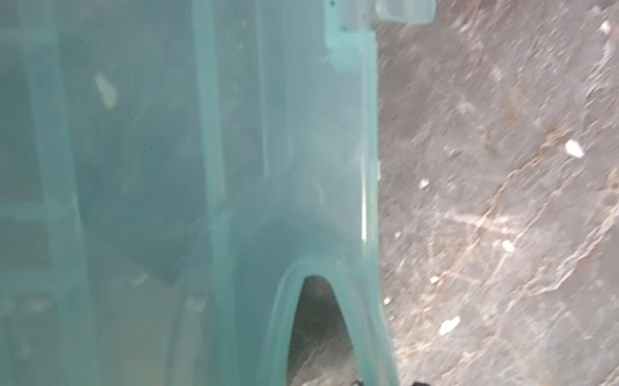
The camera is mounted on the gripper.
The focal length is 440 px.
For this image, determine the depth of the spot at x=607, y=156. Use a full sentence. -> The range from the camera to the spot at x=607, y=156 is 11.1 cm.
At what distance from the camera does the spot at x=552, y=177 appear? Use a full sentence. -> The spot at x=552, y=177 appears at a camera distance of 11.1 cm.
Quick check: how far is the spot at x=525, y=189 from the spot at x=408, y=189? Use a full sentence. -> The segment joining the spot at x=525, y=189 and the spot at x=408, y=189 has a length of 3.4 cm.
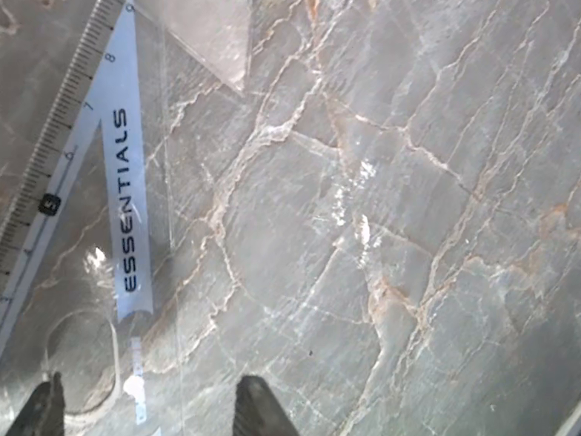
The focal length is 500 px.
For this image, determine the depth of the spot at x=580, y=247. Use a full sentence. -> The range from the camera to the spot at x=580, y=247 is 21.1 cm.
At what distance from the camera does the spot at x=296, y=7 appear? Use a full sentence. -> The spot at x=296, y=7 appears at a camera distance of 11.5 cm.
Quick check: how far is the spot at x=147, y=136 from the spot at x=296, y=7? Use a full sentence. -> The segment joining the spot at x=147, y=136 and the spot at x=296, y=7 has a length of 4.5 cm.
